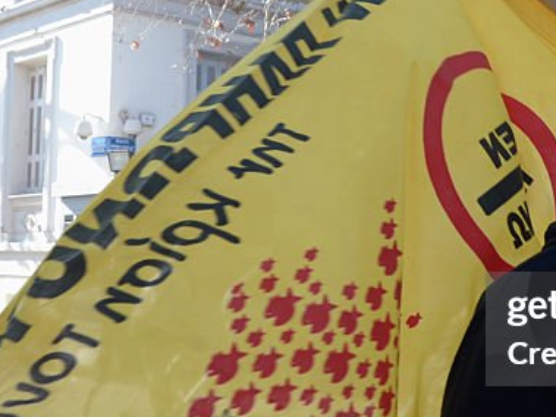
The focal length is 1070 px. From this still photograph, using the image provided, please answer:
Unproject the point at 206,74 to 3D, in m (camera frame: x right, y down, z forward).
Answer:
(-1.23, -2.31, 18.41)

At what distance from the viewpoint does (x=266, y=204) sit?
72.5 inches

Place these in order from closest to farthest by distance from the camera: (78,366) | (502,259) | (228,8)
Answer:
(78,366)
(502,259)
(228,8)

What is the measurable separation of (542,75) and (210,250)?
993 mm

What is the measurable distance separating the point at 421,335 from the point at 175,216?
528 millimetres

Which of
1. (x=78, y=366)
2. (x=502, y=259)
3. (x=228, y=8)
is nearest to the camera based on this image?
(x=78, y=366)

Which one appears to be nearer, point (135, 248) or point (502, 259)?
point (135, 248)

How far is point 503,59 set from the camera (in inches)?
91.1

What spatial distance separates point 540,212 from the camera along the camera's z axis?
223cm

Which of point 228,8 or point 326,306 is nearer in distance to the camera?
point 326,306

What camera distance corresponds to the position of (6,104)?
68.4 ft

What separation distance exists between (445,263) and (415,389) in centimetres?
24

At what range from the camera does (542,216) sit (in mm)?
2230

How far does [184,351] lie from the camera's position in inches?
67.5

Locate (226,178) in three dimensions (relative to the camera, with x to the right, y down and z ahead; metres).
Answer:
(-0.09, -0.05, 1.82)

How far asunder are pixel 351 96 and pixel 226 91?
0.26 metres

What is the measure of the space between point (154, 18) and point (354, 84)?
16.2 metres

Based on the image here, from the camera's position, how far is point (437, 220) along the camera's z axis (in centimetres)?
204

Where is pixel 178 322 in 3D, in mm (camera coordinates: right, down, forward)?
(-157, 179, 1715)

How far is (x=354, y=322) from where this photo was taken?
191 centimetres

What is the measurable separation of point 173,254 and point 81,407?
28 cm

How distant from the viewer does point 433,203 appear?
80.3 inches
